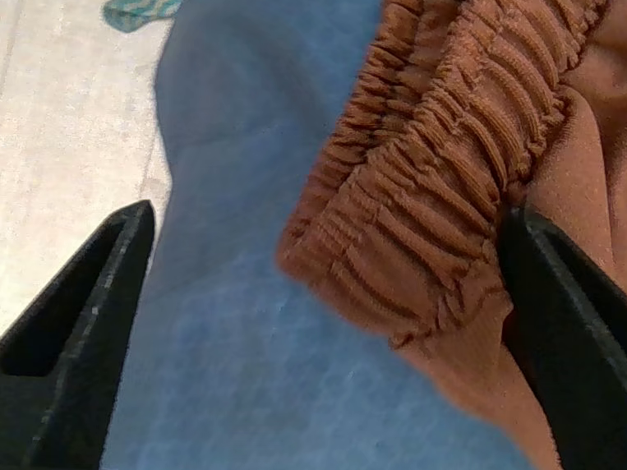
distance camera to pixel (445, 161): 0.13 m.
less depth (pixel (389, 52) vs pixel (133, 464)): Pixel (389, 52).
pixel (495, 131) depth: 0.13 m.
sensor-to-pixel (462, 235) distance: 0.13 m.
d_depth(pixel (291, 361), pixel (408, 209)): 0.03 m.
